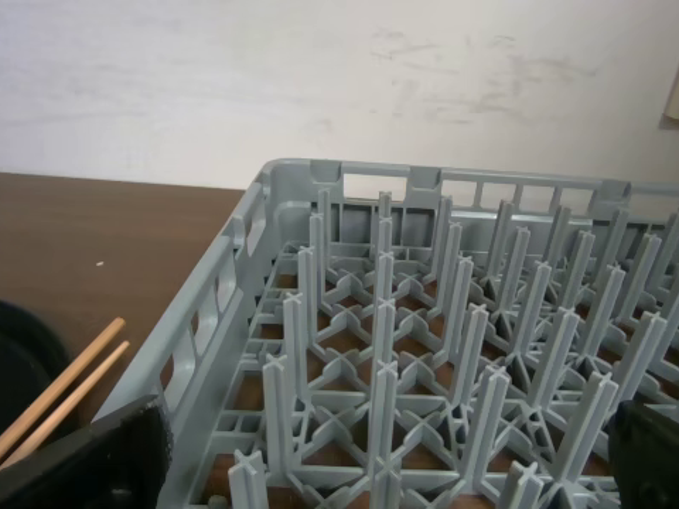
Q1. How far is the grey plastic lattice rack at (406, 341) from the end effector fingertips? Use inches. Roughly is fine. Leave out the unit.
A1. 11

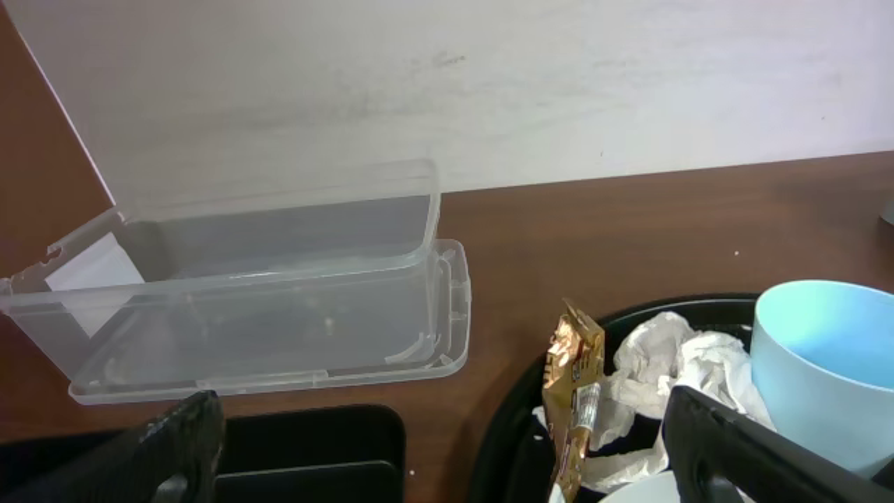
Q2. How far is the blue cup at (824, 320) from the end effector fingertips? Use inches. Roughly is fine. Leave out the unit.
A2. 10

